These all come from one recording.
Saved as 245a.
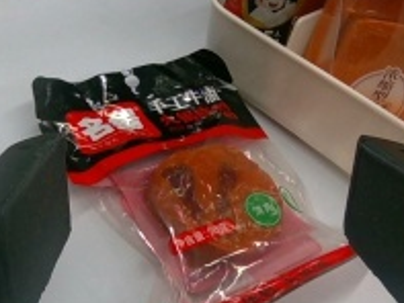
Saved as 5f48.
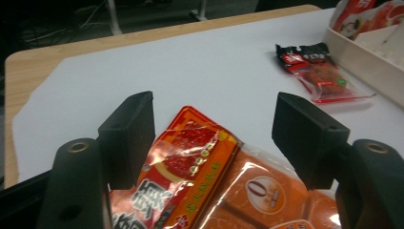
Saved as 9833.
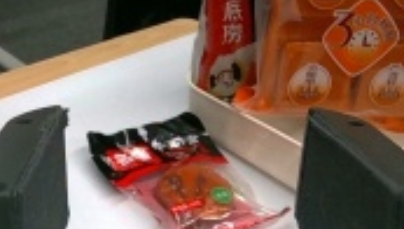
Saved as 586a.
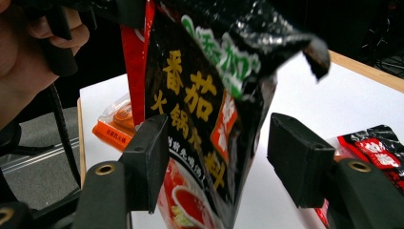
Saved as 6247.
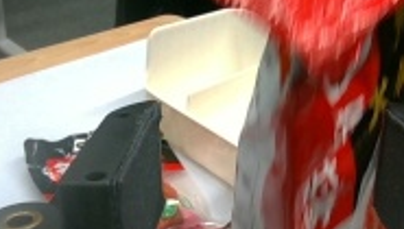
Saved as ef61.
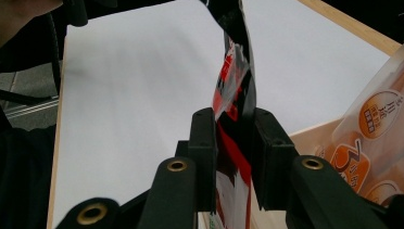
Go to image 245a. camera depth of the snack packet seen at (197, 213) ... 18.6 cm
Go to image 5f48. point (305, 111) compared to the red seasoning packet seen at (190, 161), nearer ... Point (305, 111)
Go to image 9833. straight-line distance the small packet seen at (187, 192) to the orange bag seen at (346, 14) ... 18.1 cm
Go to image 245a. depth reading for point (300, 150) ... 25.9 cm
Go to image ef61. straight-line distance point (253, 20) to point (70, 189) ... 43.1 cm
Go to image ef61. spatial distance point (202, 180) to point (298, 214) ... 3.1 cm
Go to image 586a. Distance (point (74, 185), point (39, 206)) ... 16.7 cm
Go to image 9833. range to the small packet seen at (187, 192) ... 38.5 cm
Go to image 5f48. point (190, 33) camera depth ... 41.4 cm
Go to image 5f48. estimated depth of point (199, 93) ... 30.4 cm
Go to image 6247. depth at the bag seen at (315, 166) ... 15.4 cm
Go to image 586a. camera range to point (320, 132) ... 30.4 cm
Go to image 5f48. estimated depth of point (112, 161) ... 7.5 cm
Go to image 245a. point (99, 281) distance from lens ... 17.7 cm
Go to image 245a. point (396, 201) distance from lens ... 8.9 cm
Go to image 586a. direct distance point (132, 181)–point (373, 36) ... 191.8 cm
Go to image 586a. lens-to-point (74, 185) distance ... 106.8 cm
